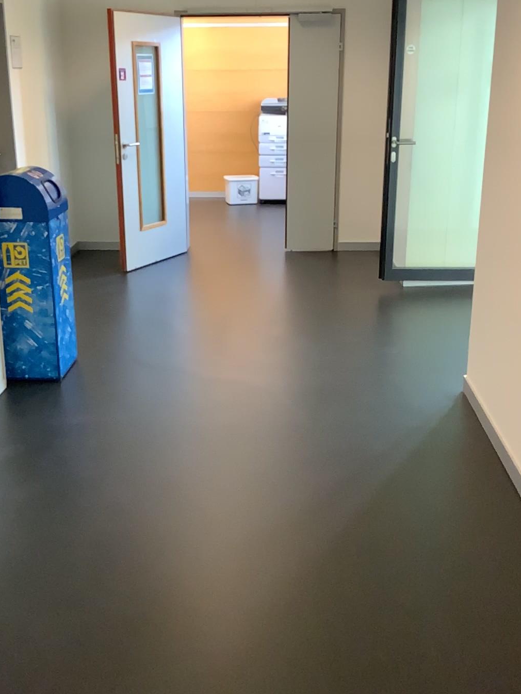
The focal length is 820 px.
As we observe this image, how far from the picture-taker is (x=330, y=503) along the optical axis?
3088 millimetres

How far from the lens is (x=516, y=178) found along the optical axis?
3197 millimetres

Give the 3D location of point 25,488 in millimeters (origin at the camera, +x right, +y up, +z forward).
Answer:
(-920, -550, 3208)

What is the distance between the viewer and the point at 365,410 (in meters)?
3.92

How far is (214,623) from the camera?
244 centimetres

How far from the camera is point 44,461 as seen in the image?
3.43 m

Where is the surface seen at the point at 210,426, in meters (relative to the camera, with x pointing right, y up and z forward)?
(-0.23, -0.36, 3.76)

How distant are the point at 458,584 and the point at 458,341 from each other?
2447mm

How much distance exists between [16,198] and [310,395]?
1.76 meters

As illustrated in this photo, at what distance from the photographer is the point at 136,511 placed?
3036mm

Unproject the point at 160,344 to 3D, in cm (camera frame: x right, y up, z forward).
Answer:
(-60, 1, 488)

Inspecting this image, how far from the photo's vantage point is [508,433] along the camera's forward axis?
3.23 meters

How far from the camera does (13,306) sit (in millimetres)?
4140

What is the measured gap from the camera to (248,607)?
2508 mm

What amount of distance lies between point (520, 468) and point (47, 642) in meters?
1.76
